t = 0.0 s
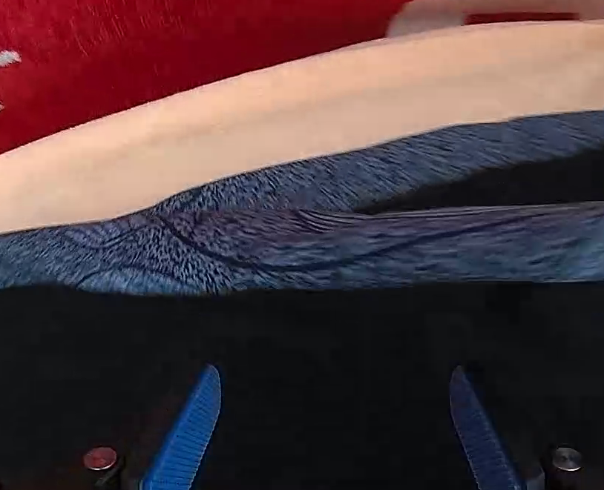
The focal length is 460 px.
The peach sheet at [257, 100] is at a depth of 22 cm.
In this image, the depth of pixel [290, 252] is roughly 18 cm.
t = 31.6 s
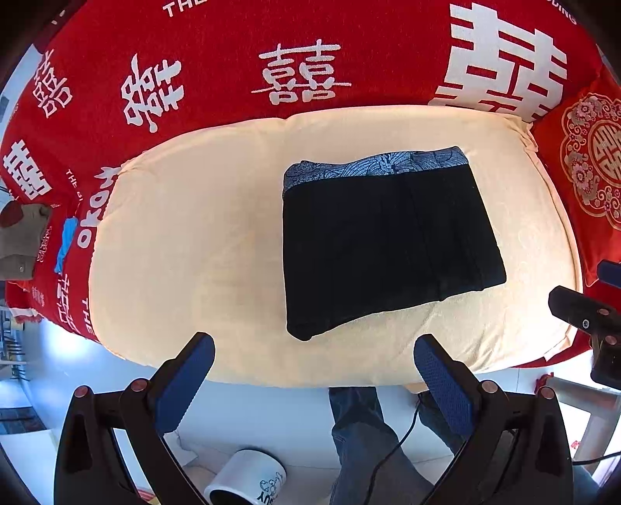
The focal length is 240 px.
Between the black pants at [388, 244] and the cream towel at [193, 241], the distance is 33 cm.
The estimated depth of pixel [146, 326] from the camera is 37 cm.
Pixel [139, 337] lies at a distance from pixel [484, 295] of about 62 cm.
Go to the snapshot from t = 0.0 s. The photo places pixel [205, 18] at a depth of 20 cm.
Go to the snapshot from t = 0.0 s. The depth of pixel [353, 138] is 20 cm.
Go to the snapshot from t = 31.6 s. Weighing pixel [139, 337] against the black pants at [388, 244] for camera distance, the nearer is the black pants at [388, 244].
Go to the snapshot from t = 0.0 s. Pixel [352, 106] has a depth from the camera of 21 cm.
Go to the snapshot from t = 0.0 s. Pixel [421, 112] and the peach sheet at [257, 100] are 8 cm apart.
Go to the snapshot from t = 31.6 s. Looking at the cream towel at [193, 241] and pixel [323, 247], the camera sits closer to pixel [323, 247].
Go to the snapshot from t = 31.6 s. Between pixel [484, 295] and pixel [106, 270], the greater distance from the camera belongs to pixel [106, 270].
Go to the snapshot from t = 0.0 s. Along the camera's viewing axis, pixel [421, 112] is 20 cm out.
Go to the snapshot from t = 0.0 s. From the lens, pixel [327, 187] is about 19 cm away.
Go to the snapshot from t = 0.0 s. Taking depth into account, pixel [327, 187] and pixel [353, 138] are 3 cm apart.
